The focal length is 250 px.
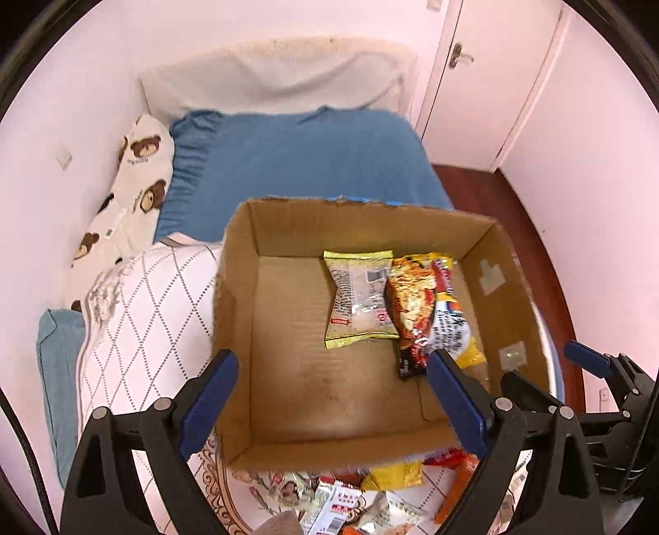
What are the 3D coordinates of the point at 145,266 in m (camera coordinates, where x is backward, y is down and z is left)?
(-0.334, -0.014, 0.294)

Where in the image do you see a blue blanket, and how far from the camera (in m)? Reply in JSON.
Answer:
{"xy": [297, 165], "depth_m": 1.108}

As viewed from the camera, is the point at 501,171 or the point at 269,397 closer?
the point at 269,397

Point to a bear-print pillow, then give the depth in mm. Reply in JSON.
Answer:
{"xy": [136, 177], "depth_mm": 869}

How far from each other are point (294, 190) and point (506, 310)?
94.8 cm

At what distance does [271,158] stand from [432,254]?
103.8 cm

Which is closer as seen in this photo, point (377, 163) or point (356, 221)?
point (356, 221)

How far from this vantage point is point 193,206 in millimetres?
953

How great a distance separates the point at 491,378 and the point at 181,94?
180.6cm

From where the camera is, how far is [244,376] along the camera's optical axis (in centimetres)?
24.5

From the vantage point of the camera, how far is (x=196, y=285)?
0.322m

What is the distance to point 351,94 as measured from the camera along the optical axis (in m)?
1.262

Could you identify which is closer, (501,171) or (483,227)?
(483,227)

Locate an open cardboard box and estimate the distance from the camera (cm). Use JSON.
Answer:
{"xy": [239, 313], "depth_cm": 25.1}

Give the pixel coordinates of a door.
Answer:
(474, 62)

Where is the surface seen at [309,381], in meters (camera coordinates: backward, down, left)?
(-0.272, 0.122, 0.019)

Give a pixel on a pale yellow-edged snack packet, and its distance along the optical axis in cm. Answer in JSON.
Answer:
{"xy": [358, 298], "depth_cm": 29.4}

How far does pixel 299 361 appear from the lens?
0.924 ft

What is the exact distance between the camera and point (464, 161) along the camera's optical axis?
1581 millimetres

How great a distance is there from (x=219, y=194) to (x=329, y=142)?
0.616 m

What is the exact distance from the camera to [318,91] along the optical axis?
48.41 inches

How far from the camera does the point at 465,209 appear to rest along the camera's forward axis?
54.82 inches
